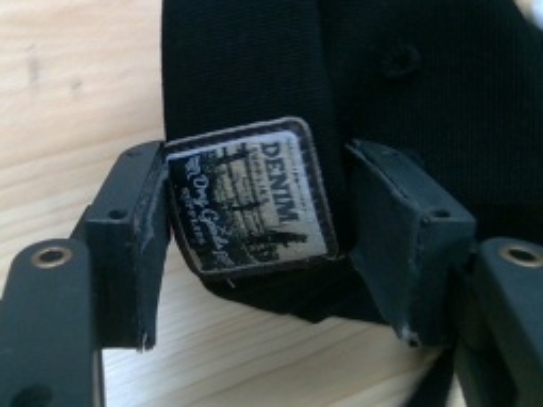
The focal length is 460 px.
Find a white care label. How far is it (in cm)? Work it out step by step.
Pixel: (252, 226)
Opposite edges: (176, 215), (322, 186)
Apparent size = √((322 − 176)² + (215 − 186)²) = 149 px
Real size ≈ 3.1 cm
Distance = focal length × real size / apparent size = 460 × 3.1 / 149 = 9.6 cm
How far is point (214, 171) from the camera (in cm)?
9.6
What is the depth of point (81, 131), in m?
0.229
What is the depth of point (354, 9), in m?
0.103
